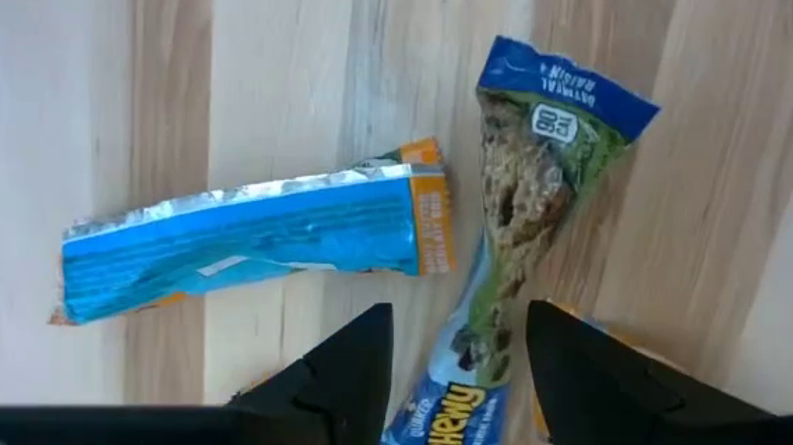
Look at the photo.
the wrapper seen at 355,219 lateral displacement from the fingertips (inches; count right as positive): -1
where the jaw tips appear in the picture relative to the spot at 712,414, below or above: above
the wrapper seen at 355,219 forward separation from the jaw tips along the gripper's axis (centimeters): 2
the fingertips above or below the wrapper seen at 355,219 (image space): below
